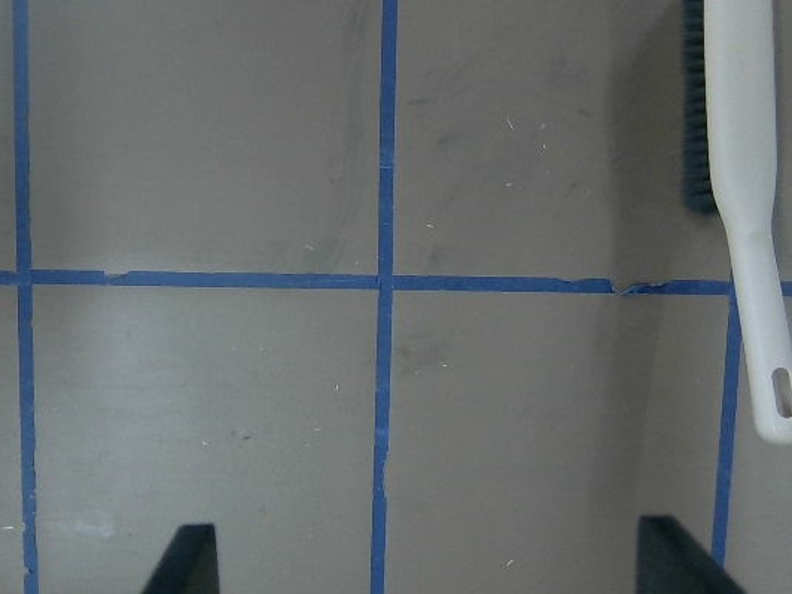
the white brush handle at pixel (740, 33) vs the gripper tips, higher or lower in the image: higher
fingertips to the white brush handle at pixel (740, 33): 38 centimeters
